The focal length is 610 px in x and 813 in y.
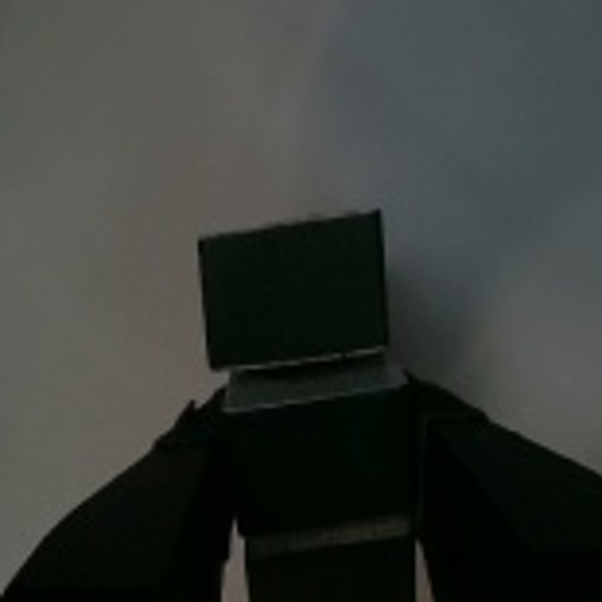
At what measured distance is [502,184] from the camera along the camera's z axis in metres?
0.167

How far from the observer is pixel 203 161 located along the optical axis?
18.8 cm

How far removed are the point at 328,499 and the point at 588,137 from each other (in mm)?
105

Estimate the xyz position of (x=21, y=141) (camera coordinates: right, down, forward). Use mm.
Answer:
(-94, -40, 204)

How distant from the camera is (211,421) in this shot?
12.1cm

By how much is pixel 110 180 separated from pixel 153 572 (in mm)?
141

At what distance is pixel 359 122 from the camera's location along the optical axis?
6.86 inches

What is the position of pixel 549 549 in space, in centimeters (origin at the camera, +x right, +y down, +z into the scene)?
(3.1, 2.3, 7.5)

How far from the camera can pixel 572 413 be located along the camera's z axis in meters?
0.170

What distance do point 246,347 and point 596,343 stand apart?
0.106 meters

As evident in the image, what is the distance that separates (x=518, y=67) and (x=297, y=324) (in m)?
0.092

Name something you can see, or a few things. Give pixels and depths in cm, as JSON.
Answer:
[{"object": "sushi roll", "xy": [312, 433], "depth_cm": 10.4}]

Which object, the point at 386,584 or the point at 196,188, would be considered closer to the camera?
the point at 386,584

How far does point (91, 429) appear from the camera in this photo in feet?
0.697

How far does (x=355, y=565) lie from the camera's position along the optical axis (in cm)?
10.7

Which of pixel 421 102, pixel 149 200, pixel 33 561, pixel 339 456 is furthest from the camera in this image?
pixel 149 200

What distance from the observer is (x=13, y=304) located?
21.3cm

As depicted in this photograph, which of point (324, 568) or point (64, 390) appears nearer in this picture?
point (324, 568)
